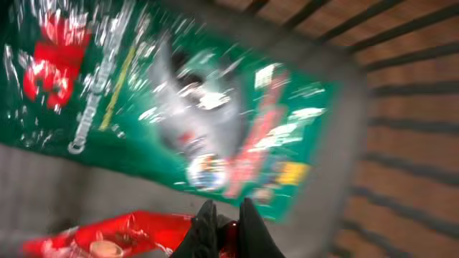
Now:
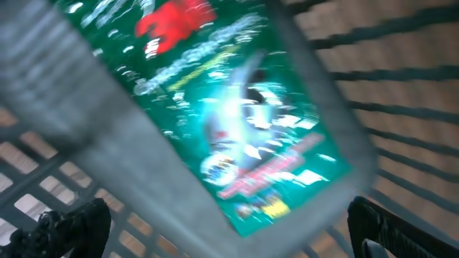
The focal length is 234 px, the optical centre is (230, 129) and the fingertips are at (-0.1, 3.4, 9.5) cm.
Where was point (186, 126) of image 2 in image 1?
[146, 153]
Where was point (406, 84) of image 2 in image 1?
out of view
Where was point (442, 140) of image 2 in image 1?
out of view
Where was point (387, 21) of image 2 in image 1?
out of view
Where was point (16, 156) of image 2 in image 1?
out of view
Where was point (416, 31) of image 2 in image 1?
out of view
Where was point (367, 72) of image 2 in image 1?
out of view
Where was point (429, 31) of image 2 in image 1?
out of view
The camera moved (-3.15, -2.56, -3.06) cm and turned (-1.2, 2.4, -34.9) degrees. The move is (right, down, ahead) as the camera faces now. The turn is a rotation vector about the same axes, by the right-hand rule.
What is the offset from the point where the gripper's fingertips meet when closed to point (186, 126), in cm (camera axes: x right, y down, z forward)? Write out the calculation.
Same point in image 1: (146, 153)
Lens distortion: small
With the camera's turn undone = (146, 153) rotated by (1.2, -2.4, 34.9) degrees = (138, 93)
Disparity in x = 138 - 186 = -48 px
Pixels from centre = 138 - 230 = -92 px
Depth = (focal length * move right - pixels from centre * move ahead) / disparity = (234 * (-3.15) - (-92) * (-3.06)) / (-48) = (-737.1 - 281.52) / (-48) = -1018.62 / (-48) = 21.2 cm
Right of the camera = (x - centre x) * depth / focal length = (186 - 230) * 21.2 / 234 = -4.0 cm
Down from the camera = (y - centre y) * depth / focal length = (126 - 129) * 21.2 / 234 = -0.3 cm
Offset = (right, down, depth) - fingertips = (-4.0, -0.3, 21.2) - (-0.1, 3.4, 9.5) = (-3.9, -3.7, 11.7) cm
Is that point where the fingertips would close? no
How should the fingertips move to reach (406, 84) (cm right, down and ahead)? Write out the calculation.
Same point in image 1: out of view, so can't triangulate
Depth ≈ 15.9 cm
Right of the camera = (x - centre x) * depth / focal length = (406 - 230) * 15.9 / 234 = 12.0 cm
Down from the camera = (y - centre y) * depth / focal length = (84 - 129) * 15.9 / 234 = -3.1 cm
Offset = (right, down, depth) - fingertips = (12.0, -3.1, 15.9) - (-0.1, 3.4, 9.5) = (12.1, -6.5, 6.4) cm
Is that point where the fingertips would close? no
